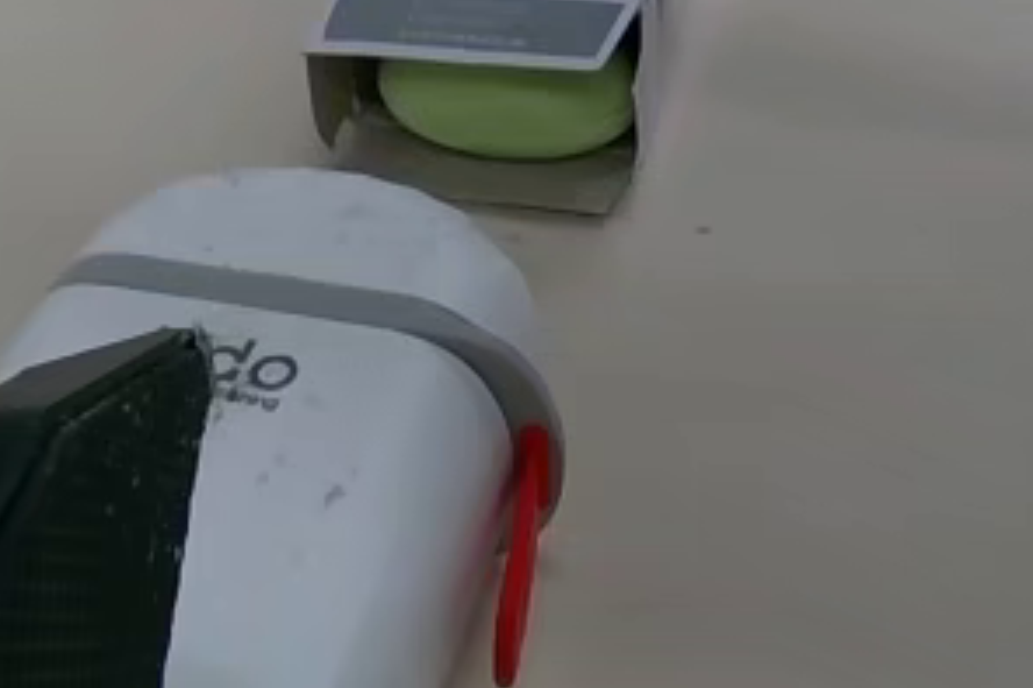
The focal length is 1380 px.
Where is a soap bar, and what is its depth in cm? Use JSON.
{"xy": [472, 110], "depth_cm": 26.1}
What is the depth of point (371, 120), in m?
0.280
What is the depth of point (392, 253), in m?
0.189
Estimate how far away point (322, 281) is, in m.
0.183
